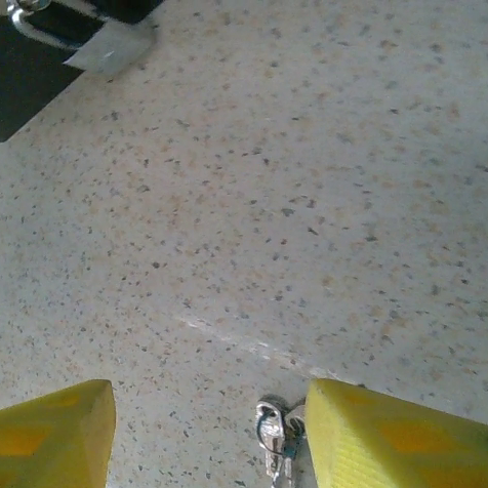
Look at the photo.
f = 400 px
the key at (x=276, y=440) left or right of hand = Right.
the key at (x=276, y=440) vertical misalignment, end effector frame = 8 centimeters down.
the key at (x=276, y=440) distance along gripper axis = 5 centimeters.
